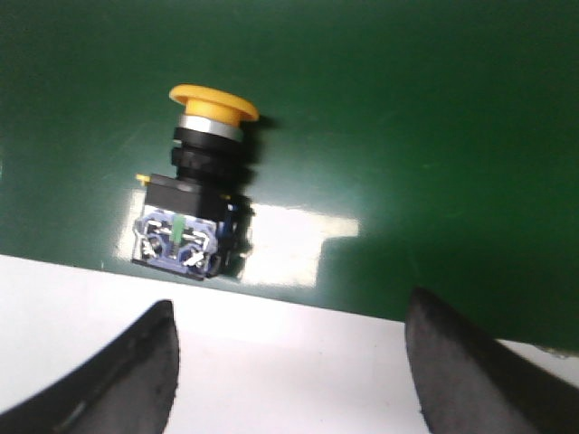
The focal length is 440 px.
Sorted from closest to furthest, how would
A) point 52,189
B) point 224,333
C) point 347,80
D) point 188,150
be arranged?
point 188,150 → point 347,80 → point 52,189 → point 224,333

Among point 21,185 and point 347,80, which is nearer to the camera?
point 347,80

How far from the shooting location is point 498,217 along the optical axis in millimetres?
189

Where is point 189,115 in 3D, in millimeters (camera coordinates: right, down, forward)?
(-39, -37, 179)

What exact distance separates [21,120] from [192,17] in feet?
0.342

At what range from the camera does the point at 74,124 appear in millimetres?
228

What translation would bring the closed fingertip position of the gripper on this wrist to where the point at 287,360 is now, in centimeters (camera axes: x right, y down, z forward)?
(-0.3, 6.0, 15.1)

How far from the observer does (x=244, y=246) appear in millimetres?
207

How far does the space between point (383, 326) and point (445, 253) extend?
8.6 centimetres

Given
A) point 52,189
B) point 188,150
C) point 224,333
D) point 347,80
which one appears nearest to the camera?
point 188,150

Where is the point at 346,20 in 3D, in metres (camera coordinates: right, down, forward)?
(0.028, -0.087, 0.208)

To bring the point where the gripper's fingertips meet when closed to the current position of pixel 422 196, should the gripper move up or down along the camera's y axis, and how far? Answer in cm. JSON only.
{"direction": "up", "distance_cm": 3.6}

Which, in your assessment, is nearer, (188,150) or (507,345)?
(188,150)

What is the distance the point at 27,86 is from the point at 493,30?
230 mm

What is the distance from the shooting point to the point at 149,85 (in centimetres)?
22.3

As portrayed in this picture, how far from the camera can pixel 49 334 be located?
29.5cm

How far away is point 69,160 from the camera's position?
0.744ft

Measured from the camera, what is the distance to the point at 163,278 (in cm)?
21.3

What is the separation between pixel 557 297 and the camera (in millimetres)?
182

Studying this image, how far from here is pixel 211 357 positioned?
0.904 ft

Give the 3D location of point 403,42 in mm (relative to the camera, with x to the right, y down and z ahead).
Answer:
(53, -74, 203)

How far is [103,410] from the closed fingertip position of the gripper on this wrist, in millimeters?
55

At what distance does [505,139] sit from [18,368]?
1.047 feet

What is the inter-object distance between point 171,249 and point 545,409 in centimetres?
14.4

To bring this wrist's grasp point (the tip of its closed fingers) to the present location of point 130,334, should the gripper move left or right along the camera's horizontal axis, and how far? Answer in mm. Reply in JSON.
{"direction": "left", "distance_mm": 35}

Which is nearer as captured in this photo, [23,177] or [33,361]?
[23,177]

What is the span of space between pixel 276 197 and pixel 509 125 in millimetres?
106
